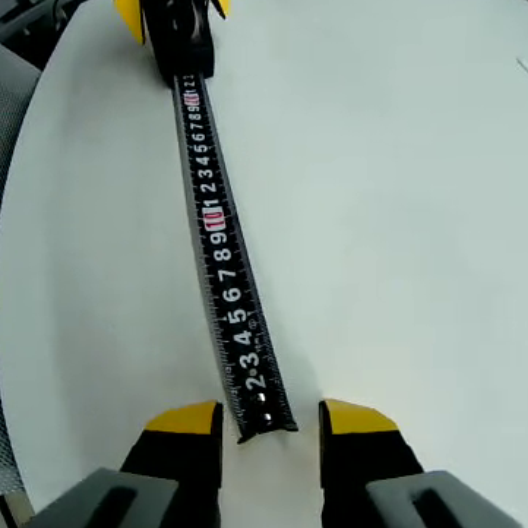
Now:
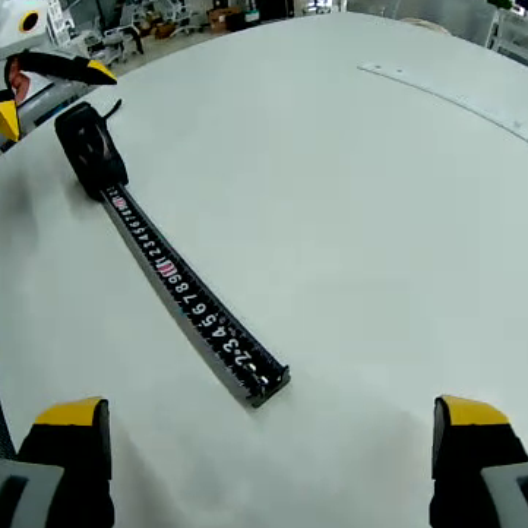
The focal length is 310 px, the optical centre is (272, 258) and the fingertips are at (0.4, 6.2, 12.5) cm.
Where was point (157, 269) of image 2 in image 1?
[201, 215]
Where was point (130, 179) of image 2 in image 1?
[215, 73]
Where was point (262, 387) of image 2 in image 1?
[260, 426]
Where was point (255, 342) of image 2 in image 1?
[276, 373]
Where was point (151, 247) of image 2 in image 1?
[206, 179]
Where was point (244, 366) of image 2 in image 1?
[253, 394]
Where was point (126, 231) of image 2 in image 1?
[184, 143]
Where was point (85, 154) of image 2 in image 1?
[168, 30]
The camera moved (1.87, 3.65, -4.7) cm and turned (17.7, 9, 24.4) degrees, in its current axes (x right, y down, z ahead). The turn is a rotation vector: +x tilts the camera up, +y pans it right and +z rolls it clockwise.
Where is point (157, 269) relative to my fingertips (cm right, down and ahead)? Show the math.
Same point in image 1: (201, 215)
Lens distortion: small
Corrected for the turn = (201, 215) rotated by (-17.7, -9, -24.4) degrees = (155, 356)
Disparity in y = 356 - 269 = 87 px
Pixels from centre = 356 - 258 = 98 px
Depth = (focal length × move down - pixels from centre × move ahead) / disparity = (310 × 3.65 - 98 × (-4.7)) / 87 = (1131.5 - (-460.6)) / 87 = 1592.1 / 87 = 18.3 cm
Right of the camera ≈ -7.2 cm
Down from the camera ≈ 0.7 cm
From the fingertips = (right, down, depth) - fingertips = (-7.2, 0.7, 18.3) - (0.4, 6.2, 12.5) = (-7.6, -5.5, 5.8) cm
Between the fingers? no
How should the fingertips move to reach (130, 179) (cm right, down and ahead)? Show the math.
Same point in image 1: (215, 73)
Lens distortion: too large to triangulate
Depth ≈ 27.6 cm
Right of the camera ≈ -14.0 cm
Down from the camera ≈ -7.9 cm
From the fingertips = (right, down, depth) - fingertips = (-14.0, -7.9, 27.6) - (0.4, 6.2, 12.5) = (-14.4, -14.1, 15.1) cm
Between the fingers? no
